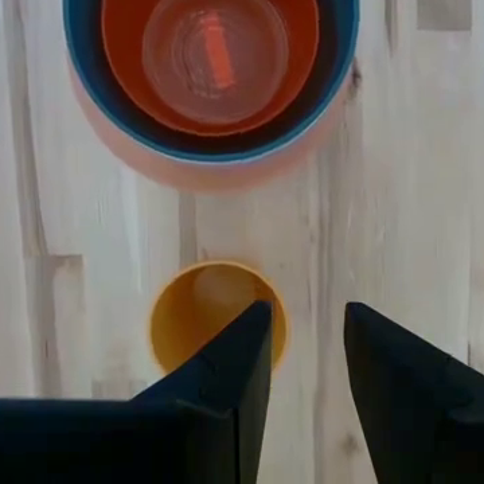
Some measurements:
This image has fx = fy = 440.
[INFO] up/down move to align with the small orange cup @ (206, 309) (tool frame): 10.7 centimeters down
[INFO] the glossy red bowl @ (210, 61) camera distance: 32.1 centimeters
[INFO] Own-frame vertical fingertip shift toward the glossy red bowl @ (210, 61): up
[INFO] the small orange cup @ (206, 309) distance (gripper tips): 23.9 centimeters
